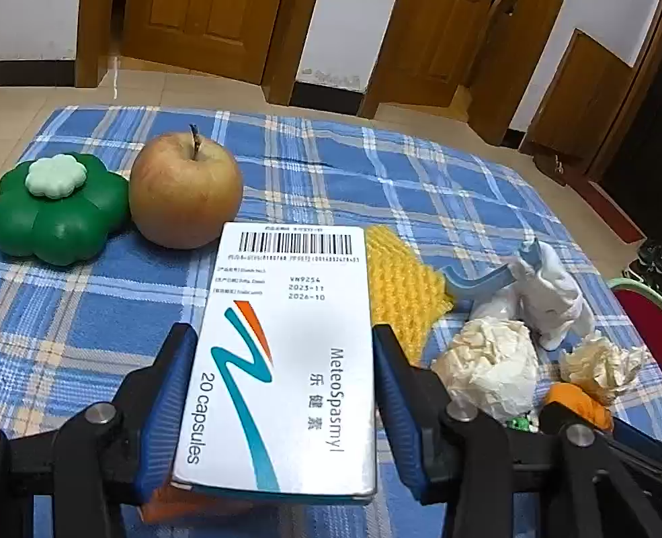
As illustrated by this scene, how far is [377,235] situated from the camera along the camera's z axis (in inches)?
10.84

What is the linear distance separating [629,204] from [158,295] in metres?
3.12

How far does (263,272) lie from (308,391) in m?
0.04

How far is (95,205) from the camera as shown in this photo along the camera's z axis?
0.676 feet

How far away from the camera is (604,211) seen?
2.18 metres

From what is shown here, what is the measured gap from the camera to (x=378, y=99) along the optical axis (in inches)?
74.93

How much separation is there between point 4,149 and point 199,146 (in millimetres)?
1337

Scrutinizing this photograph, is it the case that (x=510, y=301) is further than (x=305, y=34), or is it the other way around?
(x=305, y=34)

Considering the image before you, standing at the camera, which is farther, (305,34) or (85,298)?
(305,34)

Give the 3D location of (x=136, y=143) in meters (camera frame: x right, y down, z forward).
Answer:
(-0.157, -0.101, 0.299)

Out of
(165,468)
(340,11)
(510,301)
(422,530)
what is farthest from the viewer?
(340,11)

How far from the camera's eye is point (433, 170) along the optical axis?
410 mm

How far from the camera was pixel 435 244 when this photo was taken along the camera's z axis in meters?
0.32

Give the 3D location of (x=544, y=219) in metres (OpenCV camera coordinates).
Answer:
(0.241, -0.049, 0.419)

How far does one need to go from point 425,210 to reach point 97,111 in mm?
314

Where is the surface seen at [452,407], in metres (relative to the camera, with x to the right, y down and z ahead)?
(0.026, 0.029, 0.080)

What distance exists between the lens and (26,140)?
1089 mm

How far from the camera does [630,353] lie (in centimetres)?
20.2

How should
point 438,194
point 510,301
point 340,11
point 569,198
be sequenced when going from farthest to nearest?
1. point 569,198
2. point 340,11
3. point 438,194
4. point 510,301

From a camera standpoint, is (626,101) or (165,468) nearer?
(165,468)

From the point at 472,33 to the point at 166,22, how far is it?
179.8cm

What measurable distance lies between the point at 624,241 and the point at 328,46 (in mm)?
1962

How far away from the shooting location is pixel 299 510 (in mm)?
152
